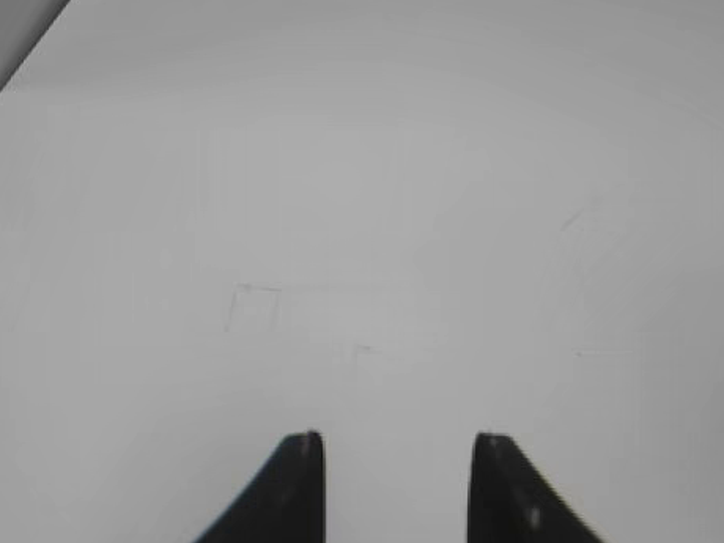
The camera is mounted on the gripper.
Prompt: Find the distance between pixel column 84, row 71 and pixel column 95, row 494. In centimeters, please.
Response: Just about 29.6 centimeters.

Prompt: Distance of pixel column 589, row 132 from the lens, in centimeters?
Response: Close to 50.6 centimeters.

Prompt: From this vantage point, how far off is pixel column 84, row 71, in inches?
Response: It's roughly 19.8 inches from the lens.

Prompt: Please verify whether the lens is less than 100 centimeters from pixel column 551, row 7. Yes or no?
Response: Yes.

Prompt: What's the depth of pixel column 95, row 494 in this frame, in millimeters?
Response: It's 312 millimeters away.

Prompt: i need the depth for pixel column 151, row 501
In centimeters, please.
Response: It's about 31.2 centimeters away.

